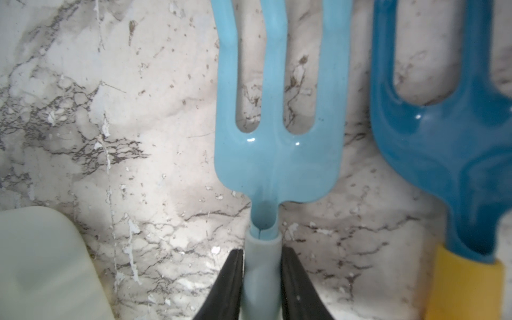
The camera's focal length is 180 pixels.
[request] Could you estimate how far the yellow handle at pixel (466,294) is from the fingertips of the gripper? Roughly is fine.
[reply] ~8 cm
